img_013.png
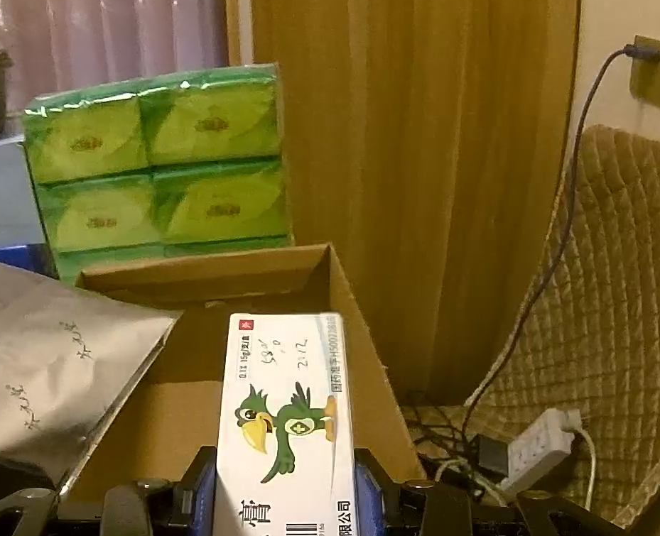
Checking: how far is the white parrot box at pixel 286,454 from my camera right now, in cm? 12.3
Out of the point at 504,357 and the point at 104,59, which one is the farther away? point at 104,59
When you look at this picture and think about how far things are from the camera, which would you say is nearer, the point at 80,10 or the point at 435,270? point at 435,270
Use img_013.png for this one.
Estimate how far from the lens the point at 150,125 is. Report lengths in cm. 47.4
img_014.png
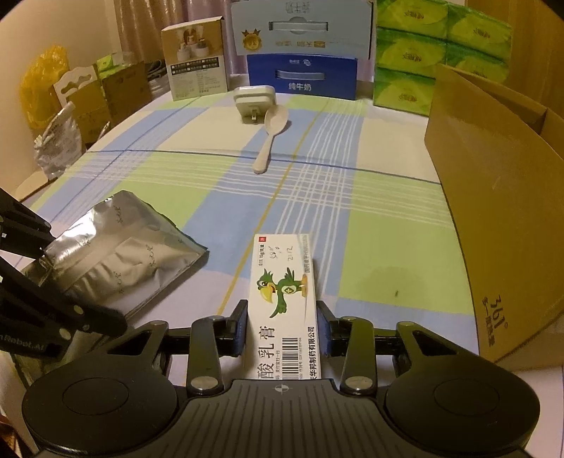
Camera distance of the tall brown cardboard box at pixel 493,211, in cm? 14.0
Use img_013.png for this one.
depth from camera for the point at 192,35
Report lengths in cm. 130.9
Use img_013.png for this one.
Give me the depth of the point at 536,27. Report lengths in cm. 70.3
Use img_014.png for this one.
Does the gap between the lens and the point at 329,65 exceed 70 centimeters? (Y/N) N.
